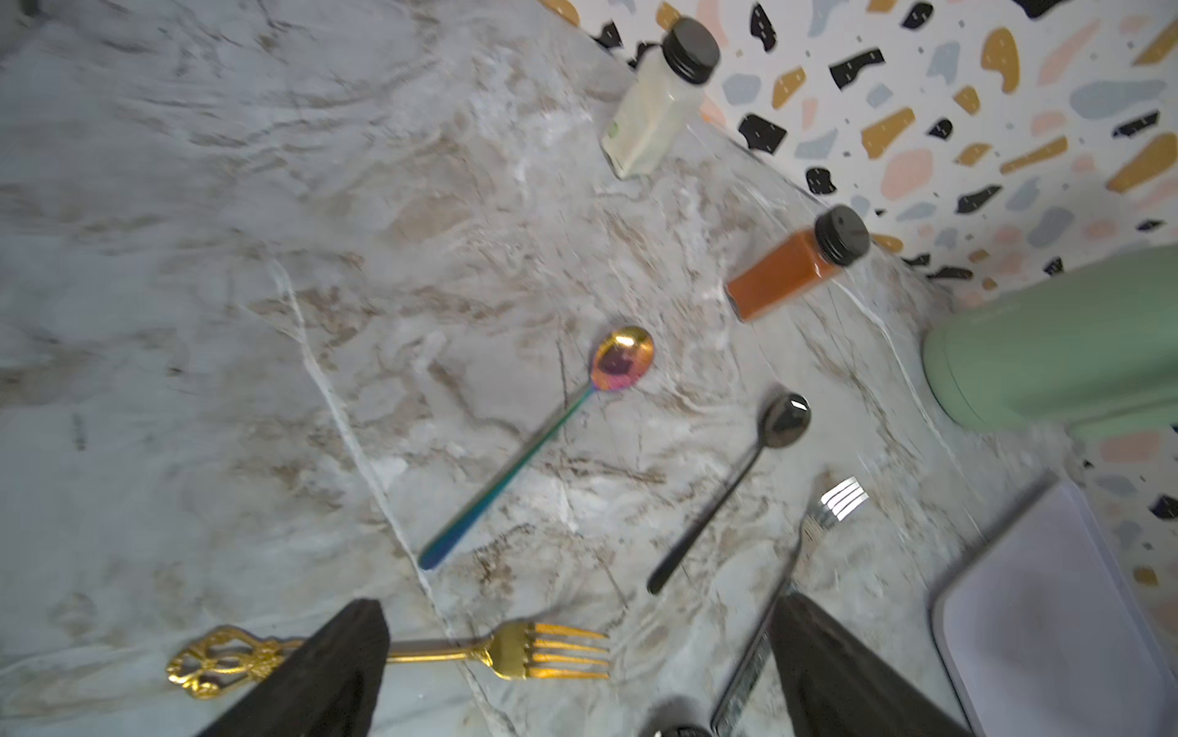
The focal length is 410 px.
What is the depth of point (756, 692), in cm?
28.3
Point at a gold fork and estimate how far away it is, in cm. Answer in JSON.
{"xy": [230, 658], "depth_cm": 18.8}
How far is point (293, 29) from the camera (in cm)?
29.1
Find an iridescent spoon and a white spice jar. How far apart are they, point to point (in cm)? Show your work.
Iridescent spoon: at (623, 357), depth ≈ 29.8 cm
White spice jar: at (664, 98), depth ≈ 30.1 cm
Difference in the image plane ≈ 18.0 cm
Depth difference = 30.1 - 29.8 = 0.3 cm
Straight-line distance = sqrt(difference in the image plane^2 + depth difference^2) = sqrt(18.0^2 + 0.3^2) = 18.0 cm
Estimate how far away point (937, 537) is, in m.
0.408
